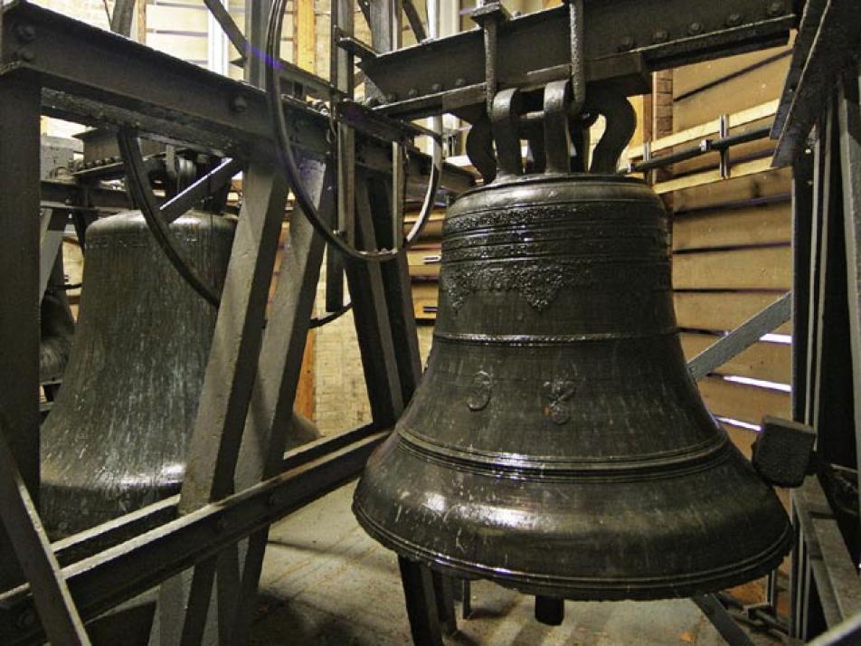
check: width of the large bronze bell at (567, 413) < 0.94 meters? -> no
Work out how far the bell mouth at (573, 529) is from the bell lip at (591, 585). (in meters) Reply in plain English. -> roughly 0.15 meters
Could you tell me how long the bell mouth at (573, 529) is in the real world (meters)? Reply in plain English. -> 1.21 meters or so.
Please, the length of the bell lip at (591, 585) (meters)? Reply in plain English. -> Roughly 1.11 meters at its longest.
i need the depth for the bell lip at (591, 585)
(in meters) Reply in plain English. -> It's roughly 1.90 meters from the lens.
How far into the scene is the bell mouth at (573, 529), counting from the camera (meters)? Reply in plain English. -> Estimated at 1.96 meters.
